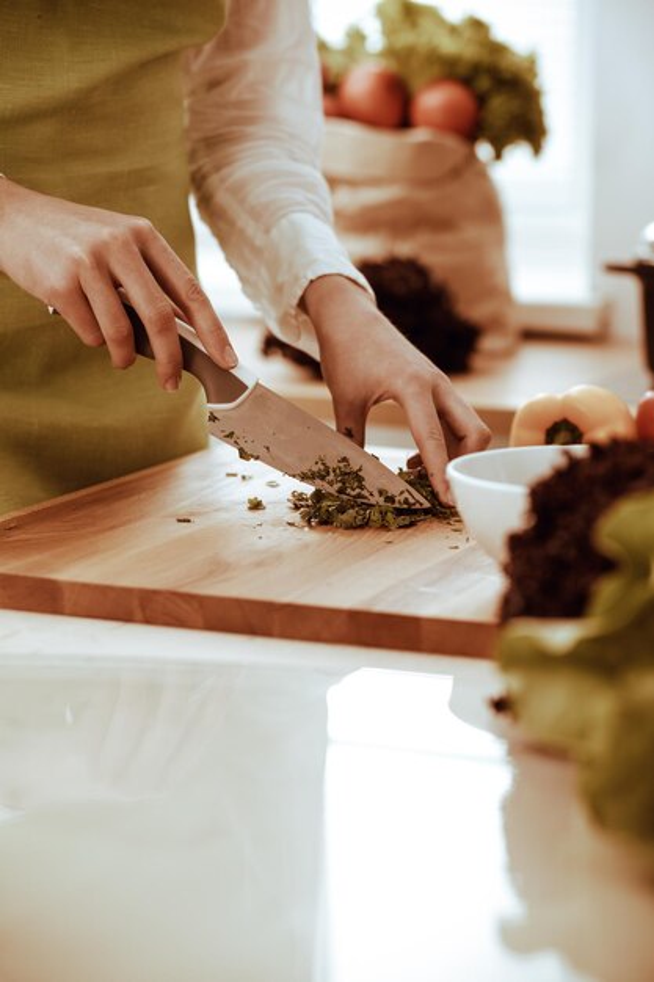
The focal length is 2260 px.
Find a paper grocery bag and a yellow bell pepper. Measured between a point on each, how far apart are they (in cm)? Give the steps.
Paper grocery bag: at (424, 214), depth ≈ 285.6 cm
Yellow bell pepper: at (573, 419), depth ≈ 176.9 cm
Gap in the image plane ≈ 30.3 cm
Depth gap = 285.6 - 176.9 = 108.7 cm
Total distance = √(gap in the image plane² + depth gap²) = √(30.3² + 108.7²) = 112.8 cm
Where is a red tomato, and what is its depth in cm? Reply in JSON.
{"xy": [446, 107], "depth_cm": 286.8}
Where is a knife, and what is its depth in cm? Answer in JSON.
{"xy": [281, 429], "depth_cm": 161.5}
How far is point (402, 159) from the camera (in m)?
2.846
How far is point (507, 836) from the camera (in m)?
1.154
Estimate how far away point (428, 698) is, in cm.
130.2
